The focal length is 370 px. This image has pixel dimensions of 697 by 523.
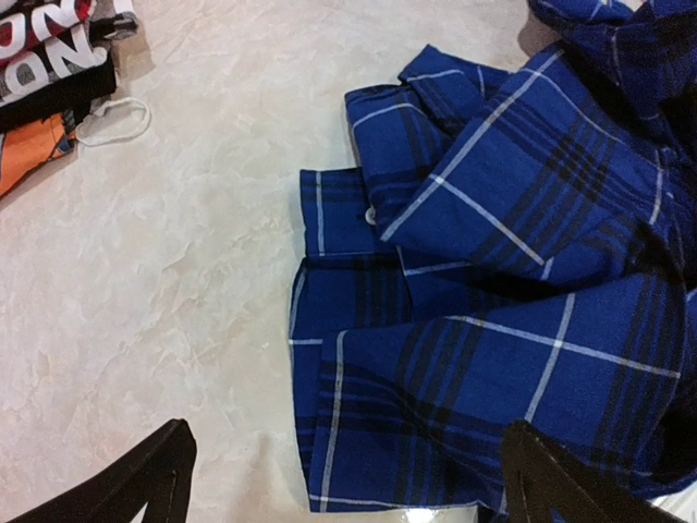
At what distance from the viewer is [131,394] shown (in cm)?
19.7

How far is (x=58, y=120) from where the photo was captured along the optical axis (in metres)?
0.218

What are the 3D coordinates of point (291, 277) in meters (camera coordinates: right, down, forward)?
(-0.033, 0.013, 0.220)

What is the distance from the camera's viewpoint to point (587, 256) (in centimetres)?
15.5

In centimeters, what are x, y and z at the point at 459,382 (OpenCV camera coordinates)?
(5.2, 5.9, 15.9)

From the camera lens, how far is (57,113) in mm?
218

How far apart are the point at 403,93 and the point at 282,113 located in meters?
0.088

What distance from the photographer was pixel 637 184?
0.169m

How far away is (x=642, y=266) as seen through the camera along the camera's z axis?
14.7 cm

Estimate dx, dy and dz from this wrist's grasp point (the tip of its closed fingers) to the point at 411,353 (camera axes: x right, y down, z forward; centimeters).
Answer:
(3.0, -0.6, 7.7)

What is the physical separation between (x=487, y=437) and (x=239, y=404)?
0.138 meters

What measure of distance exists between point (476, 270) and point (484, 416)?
0.272 feet

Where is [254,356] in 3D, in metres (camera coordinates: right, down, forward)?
(-0.054, 0.059, 0.207)

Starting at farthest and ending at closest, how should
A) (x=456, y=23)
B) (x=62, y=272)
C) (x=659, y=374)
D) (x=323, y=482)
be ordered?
1. (x=456, y=23)
2. (x=62, y=272)
3. (x=323, y=482)
4. (x=659, y=374)

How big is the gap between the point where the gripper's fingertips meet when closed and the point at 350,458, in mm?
102

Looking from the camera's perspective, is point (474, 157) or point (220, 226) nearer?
point (474, 157)

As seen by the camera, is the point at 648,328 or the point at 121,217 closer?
the point at 648,328

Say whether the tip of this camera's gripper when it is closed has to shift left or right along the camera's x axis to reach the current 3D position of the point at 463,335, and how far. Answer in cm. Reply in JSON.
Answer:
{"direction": "right", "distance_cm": 5.4}

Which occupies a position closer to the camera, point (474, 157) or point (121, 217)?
point (474, 157)

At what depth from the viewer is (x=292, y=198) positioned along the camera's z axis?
0.766ft

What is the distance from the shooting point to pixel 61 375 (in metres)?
0.197

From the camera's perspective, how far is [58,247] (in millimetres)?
221

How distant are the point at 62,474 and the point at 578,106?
0.442 m

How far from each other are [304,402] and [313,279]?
7.1 centimetres

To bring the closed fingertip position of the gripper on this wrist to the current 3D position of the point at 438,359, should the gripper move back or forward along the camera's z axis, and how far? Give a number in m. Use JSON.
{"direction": "forward", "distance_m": 0.071}

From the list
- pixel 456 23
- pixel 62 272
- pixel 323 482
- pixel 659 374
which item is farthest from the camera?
pixel 456 23

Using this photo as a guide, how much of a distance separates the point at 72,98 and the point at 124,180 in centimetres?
8.5
